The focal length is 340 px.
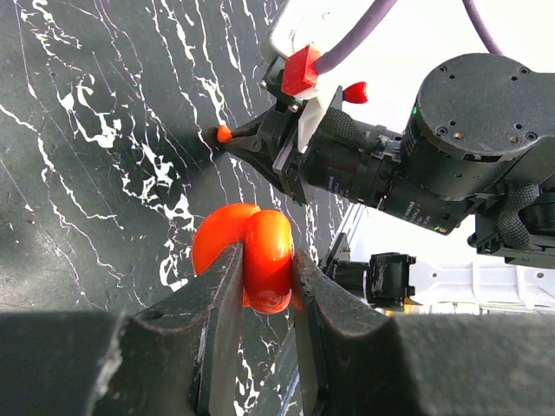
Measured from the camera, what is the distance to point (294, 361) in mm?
469

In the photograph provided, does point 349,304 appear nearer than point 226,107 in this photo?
Yes

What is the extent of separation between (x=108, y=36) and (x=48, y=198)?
0.379ft

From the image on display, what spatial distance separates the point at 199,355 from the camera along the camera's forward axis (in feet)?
0.217

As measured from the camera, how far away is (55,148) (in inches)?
7.52

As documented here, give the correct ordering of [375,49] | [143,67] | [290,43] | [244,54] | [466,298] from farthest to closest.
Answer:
[375,49], [466,298], [244,54], [143,67], [290,43]

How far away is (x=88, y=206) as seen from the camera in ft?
0.684

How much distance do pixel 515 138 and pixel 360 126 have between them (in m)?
0.106

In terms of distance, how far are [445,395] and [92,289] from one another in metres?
0.223

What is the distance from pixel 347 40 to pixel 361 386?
0.147 metres

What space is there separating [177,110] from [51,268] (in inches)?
6.01

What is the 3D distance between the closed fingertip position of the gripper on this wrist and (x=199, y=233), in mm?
33

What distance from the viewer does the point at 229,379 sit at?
10.3cm

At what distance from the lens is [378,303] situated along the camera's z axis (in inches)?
20.88

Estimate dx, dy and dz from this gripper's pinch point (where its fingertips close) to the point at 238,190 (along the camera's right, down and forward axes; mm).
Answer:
(-33, -40, 204)

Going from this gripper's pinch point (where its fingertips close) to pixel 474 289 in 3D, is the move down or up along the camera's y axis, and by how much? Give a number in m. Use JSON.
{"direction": "down", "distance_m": 0.088}

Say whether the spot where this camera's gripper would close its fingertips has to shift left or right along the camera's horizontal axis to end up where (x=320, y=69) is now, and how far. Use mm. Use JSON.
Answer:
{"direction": "right", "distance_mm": 24}

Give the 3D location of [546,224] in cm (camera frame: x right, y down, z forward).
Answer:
(16.3, 0.9, 19.8)

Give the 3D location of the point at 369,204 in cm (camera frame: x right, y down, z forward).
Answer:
(7.0, -0.4, 24.0)

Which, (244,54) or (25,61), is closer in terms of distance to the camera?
(25,61)

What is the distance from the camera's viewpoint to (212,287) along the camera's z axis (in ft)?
0.316

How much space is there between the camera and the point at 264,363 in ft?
1.289

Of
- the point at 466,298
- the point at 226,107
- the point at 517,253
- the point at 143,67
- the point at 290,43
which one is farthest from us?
the point at 466,298

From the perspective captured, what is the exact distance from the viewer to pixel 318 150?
237 mm

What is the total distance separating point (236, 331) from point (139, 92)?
7.77 inches

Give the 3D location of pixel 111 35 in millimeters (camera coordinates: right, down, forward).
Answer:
(-107, -117, 225)

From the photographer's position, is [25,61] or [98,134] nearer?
[25,61]
